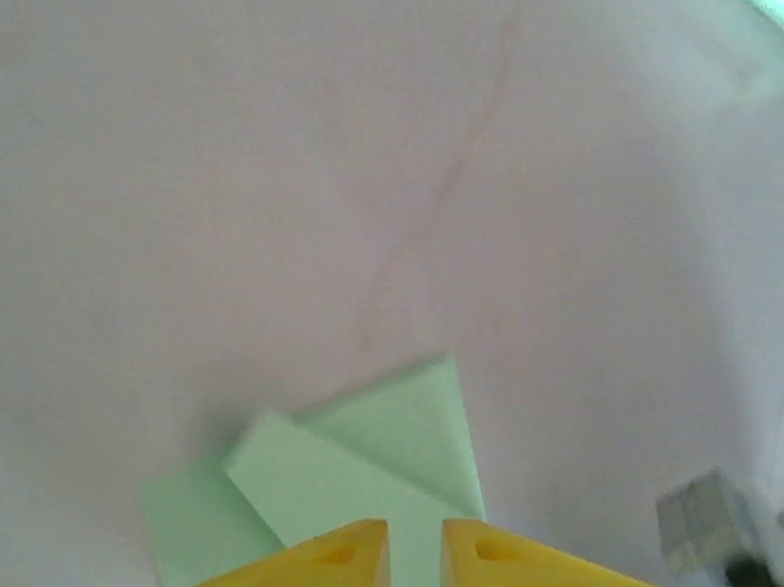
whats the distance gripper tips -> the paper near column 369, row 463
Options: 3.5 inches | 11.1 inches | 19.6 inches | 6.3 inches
3.5 inches
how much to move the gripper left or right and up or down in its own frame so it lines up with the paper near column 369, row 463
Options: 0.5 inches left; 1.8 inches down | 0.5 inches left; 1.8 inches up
0.5 inches left; 1.8 inches down
